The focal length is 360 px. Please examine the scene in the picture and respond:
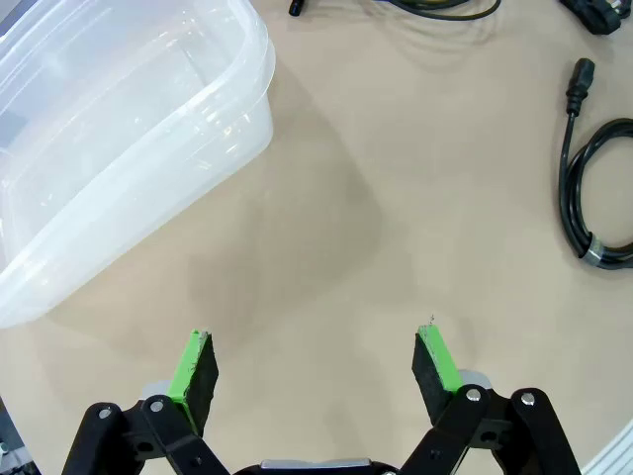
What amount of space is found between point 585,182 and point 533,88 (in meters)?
0.09

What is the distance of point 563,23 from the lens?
0.24 metres

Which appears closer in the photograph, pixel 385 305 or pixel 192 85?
pixel 385 305

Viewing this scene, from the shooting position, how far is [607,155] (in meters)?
0.23

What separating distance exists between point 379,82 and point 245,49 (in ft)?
0.47

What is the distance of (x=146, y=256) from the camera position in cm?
26.2

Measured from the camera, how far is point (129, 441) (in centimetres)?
8.8

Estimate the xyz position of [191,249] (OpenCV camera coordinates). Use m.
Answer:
(-0.093, 0.004, 0.259)

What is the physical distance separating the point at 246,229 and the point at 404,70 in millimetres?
174

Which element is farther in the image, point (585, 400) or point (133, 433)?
point (585, 400)

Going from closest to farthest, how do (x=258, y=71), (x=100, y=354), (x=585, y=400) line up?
(x=258, y=71) < (x=585, y=400) < (x=100, y=354)

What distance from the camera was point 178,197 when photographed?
22.5 centimetres

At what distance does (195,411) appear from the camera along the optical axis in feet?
0.35

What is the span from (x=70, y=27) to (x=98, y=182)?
7.79 inches

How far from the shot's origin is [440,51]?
253mm

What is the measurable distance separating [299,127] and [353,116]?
4.2 cm

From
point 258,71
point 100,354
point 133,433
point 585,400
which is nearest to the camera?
point 133,433

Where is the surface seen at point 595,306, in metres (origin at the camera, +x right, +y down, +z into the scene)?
(0.221, 0.049, 0.217)

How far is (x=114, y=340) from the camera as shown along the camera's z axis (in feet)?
0.85

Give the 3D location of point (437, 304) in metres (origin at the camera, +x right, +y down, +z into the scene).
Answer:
(0.084, 0.041, 0.234)

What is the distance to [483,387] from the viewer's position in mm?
99

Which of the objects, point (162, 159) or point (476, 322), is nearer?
point (162, 159)

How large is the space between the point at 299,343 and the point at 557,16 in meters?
0.39
